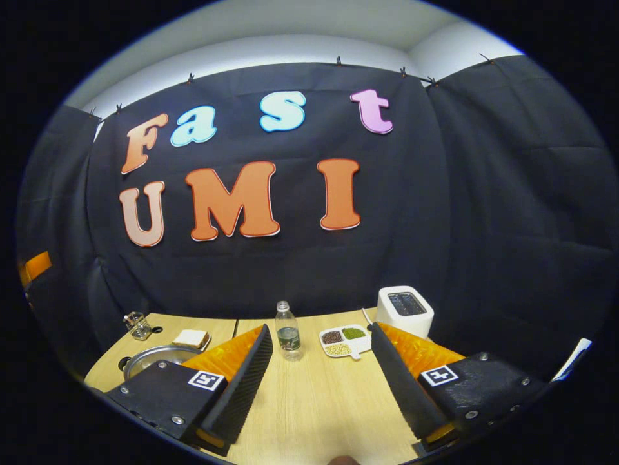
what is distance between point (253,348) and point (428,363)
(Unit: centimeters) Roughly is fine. About 10 cm apart.
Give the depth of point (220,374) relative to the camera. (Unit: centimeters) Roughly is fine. 6 cm.
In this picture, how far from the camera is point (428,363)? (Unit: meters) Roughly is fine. That's 0.06 m.
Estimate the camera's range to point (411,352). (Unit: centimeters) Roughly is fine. It's about 8 cm away.
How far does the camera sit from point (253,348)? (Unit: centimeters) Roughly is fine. 10 cm or so.
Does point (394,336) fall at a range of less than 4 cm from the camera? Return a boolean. false
